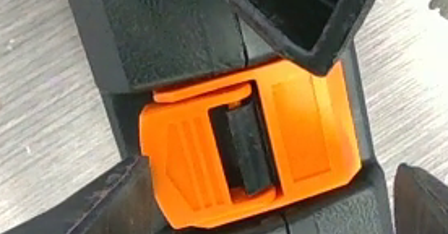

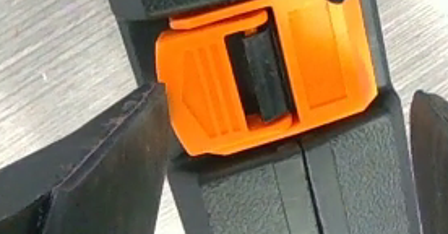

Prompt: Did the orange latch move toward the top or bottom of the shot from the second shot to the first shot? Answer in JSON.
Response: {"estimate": "bottom"}

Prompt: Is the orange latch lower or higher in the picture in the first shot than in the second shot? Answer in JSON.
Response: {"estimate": "lower"}

